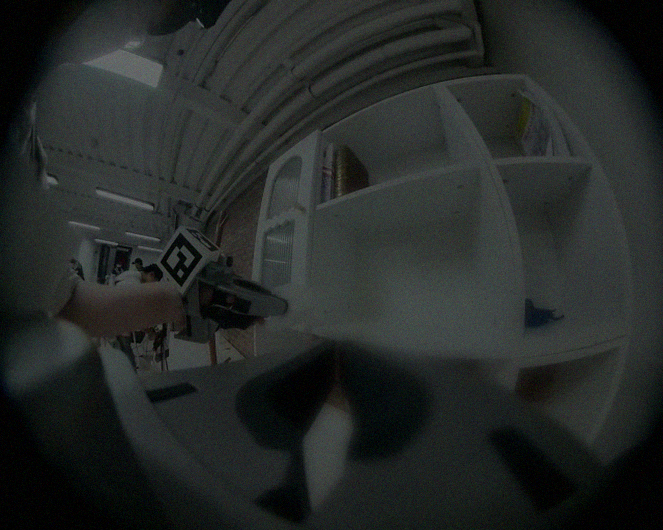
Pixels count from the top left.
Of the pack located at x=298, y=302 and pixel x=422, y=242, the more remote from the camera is pixel x=422, y=242.
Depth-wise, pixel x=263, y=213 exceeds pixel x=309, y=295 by two hundred ninety-three millimetres.
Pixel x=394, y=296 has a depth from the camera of four hundred eighty-eight millimetres.
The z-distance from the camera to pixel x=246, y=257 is one thousand three hundred eighteen millimetres.
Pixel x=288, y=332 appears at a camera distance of six hundred thirty-eight millimetres.
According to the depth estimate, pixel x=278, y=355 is seventy-nine millimetres from the camera.
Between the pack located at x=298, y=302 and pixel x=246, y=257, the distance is one thousand three hundred eleven millimetres.
